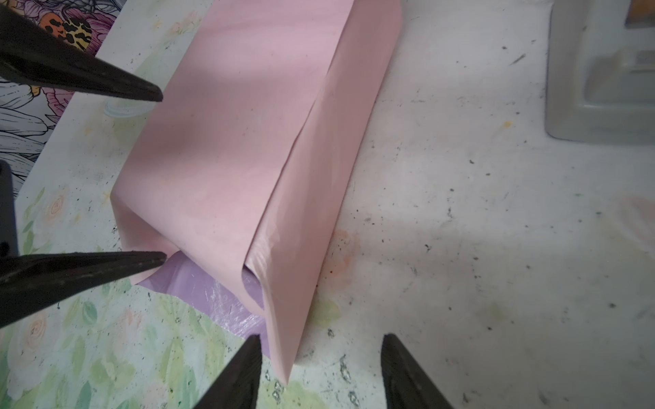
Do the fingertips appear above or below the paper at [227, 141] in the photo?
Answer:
In the photo, the fingertips are below the paper at [227, 141].
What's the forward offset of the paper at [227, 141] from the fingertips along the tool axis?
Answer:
2.9 in along the approach axis.
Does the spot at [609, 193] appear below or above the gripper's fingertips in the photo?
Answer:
The spot at [609, 193] appears above the gripper's fingertips in the photo.
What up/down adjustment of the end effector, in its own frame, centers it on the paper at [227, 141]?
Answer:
Go 2.5 in up.
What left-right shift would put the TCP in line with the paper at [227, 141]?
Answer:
2.1 in left.
